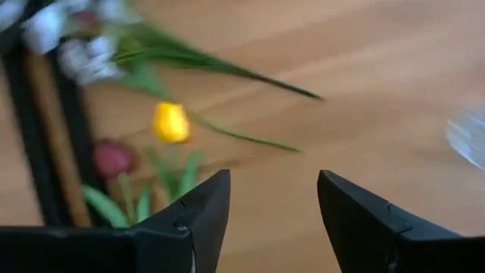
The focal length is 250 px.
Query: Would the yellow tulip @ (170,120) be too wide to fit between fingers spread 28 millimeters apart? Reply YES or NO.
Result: YES.
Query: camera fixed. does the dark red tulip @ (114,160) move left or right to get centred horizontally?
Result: right
